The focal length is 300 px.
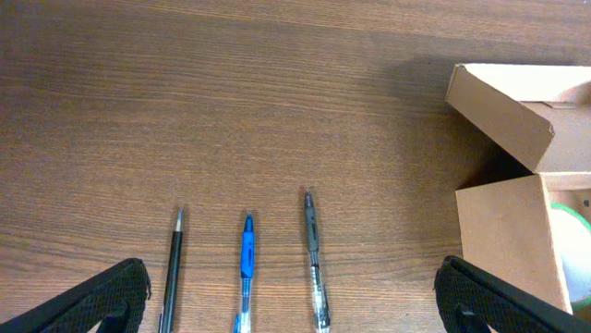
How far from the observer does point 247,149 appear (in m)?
0.304

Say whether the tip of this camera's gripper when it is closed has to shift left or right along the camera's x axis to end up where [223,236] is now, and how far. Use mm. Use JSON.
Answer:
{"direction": "left", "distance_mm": 68}

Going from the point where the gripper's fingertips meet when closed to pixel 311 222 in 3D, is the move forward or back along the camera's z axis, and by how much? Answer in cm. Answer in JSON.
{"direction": "forward", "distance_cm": 19.4}

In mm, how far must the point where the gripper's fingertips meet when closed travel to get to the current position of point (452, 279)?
47

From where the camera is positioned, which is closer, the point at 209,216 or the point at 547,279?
the point at 547,279

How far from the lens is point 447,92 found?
32.6cm

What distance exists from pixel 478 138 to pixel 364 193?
0.148m

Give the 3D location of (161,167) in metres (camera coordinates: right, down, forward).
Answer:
(-0.133, 0.001, 0.293)

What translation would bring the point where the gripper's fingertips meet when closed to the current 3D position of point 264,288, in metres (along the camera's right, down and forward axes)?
(-0.029, 0.079, 0.183)

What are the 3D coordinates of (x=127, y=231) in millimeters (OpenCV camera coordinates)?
(-157, 60, 278)

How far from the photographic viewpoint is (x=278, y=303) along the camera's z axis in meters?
0.277

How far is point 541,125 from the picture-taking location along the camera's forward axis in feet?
0.688

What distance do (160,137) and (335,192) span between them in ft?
0.605

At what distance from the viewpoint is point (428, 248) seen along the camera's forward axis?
300 mm

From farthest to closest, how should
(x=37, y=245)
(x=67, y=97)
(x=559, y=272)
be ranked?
(x=67, y=97) → (x=37, y=245) → (x=559, y=272)

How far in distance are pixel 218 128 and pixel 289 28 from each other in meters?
0.141

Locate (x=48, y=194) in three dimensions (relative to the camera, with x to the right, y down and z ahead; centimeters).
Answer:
(-23.3, 2.6, 27.8)

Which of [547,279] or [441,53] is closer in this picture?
[547,279]

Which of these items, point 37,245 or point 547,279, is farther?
point 37,245

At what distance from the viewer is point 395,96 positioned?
332mm

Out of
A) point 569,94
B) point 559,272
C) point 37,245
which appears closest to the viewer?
point 559,272

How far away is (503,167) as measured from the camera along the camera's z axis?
12.84 inches

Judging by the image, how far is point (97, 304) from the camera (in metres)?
0.072

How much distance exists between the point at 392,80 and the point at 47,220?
373 mm

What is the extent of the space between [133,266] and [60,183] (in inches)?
10.26

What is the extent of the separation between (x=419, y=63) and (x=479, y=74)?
6.4 centimetres

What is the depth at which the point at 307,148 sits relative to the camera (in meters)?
0.310
